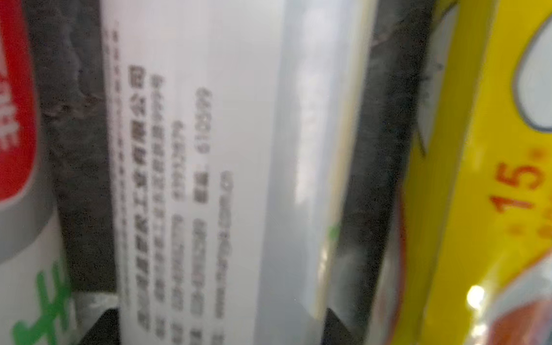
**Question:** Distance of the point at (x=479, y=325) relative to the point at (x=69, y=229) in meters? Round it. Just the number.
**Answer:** 0.11

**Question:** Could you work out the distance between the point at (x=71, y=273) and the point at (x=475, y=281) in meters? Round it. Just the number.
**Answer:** 0.11

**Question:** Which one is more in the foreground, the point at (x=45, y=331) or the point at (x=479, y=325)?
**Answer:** point at (x=45, y=331)

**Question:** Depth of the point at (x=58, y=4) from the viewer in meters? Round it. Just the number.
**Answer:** 0.07

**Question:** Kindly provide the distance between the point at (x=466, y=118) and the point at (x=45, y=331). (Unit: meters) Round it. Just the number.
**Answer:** 0.10

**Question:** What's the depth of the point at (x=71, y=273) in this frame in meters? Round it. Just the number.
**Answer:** 0.10

